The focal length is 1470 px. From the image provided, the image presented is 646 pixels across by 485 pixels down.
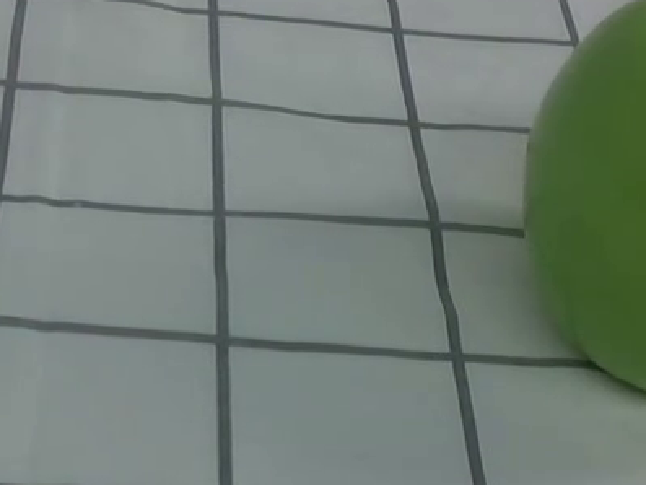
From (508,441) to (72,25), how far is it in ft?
0.508

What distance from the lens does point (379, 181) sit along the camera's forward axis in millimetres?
336

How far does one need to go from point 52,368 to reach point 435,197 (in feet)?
0.337

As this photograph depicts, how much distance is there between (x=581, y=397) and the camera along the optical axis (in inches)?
11.57

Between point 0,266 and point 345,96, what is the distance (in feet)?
0.339

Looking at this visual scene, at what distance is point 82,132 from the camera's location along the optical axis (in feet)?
1.086

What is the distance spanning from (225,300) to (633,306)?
81mm

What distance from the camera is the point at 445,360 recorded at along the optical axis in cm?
29.5

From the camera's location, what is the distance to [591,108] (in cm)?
27.1

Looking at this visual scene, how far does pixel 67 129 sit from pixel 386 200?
0.240ft

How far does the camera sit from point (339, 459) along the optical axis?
27.1 centimetres

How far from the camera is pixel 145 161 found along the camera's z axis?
32.7cm

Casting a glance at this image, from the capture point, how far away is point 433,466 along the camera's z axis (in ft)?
0.897

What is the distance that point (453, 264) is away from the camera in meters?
0.318

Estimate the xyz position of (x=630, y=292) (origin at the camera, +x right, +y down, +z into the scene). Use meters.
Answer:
(0.056, 0.009, 0.271)

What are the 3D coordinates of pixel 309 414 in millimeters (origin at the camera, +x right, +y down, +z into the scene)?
(-2, 33, 278)

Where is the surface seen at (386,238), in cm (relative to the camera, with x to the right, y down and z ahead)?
(1.4, -0.1, 32.1)

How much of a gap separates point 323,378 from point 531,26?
0.149 metres
